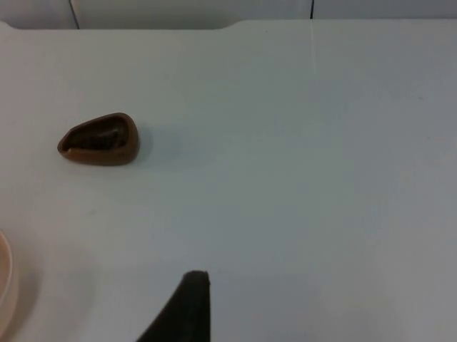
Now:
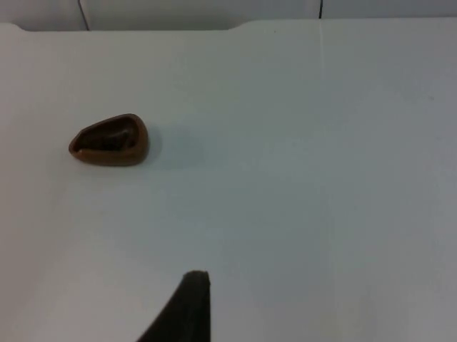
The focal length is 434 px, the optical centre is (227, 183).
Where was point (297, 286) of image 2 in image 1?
[287, 286]
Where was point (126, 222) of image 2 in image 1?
[116, 222]
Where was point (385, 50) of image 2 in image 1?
[375, 51]
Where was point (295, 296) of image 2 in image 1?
[286, 295]
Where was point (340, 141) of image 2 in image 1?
[330, 141]
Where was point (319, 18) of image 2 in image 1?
[310, 18]
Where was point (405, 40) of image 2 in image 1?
[396, 41]
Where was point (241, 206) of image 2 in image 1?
[232, 206]
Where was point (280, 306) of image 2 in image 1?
[270, 306]
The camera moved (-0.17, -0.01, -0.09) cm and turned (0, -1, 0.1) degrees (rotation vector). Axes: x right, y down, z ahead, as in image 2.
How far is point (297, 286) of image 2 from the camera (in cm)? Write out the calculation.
In image 1: (287, 286)
Lens distortion: small
Corrected for the turn = (287, 286) rotated by (0, 1, -0.1) degrees = (295, 286)
Parallax in x = 295 - 297 = -2 px, too small to triangulate
Depth ~ 41.4 cm
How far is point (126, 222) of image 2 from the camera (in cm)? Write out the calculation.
In image 1: (116, 222)
Lens distortion: small
Corrected for the turn = (116, 222) rotated by (0, 1, -0.1) degrees = (124, 222)
Parallax in x = 124 - 126 = -2 px, too small to triangulate
Depth ~ 47.5 cm
